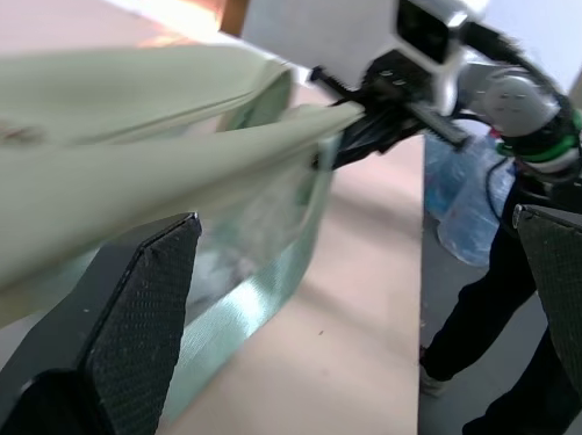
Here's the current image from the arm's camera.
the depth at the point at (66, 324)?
Approximately 6.2 centimetres.

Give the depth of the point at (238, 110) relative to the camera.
Roughly 23.7 centimetres from the viewpoint.

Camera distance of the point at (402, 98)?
31.5 centimetres.

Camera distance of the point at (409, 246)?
I'd estimate 41.1 centimetres.

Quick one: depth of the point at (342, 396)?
The camera is 25.8 centimetres from the point at (342, 396).

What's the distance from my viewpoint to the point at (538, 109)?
Looks like 33.4 centimetres.

